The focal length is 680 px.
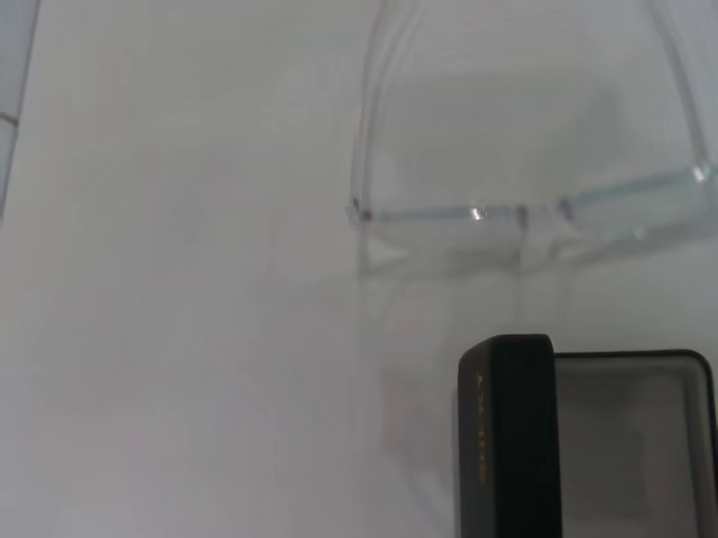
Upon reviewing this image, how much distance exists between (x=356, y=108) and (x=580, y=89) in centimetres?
10.3

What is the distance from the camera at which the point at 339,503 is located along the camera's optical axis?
0.935ft

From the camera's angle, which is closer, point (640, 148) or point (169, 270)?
point (640, 148)

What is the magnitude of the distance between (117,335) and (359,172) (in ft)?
0.500

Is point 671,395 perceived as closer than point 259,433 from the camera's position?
Yes

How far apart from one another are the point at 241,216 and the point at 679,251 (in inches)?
7.78

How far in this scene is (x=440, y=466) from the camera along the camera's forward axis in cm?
27.2

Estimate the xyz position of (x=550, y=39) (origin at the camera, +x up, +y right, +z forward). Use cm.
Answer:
(10.1, 8.6, 29.9)

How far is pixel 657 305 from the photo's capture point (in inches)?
10.05

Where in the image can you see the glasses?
(527, 207)

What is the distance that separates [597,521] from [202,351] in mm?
188

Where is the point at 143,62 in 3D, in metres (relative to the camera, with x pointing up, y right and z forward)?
(0.122, -0.121, 0.399)

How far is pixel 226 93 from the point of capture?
367 mm

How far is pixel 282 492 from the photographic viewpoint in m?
0.297

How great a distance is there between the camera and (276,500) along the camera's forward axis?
0.973 feet

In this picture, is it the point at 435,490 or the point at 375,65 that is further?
the point at 375,65

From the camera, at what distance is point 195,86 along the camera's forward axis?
37.7cm

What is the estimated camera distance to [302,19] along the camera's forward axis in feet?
1.178
